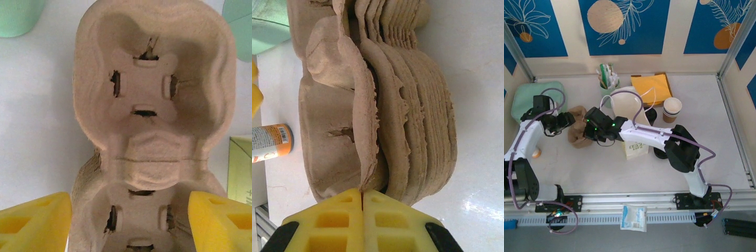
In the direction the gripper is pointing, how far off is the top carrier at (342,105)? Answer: The top carrier at (342,105): 3.0 in.
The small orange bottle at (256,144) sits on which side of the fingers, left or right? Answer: Left!
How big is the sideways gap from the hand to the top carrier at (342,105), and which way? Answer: From here, 0.6 in left.
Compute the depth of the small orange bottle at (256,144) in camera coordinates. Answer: Roughly 11.7 in.
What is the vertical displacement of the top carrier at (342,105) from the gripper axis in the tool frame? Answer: Roughly 0.6 in up.
